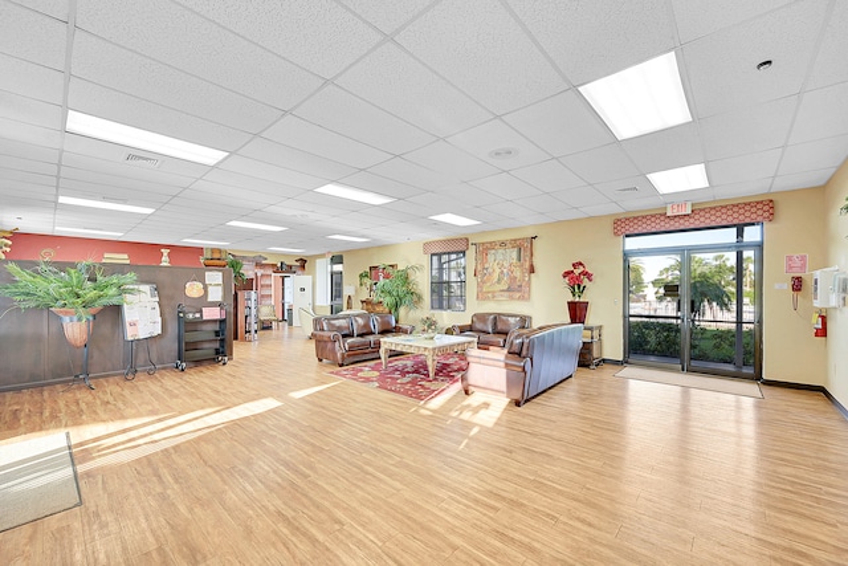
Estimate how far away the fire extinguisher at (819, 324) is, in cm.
460.9
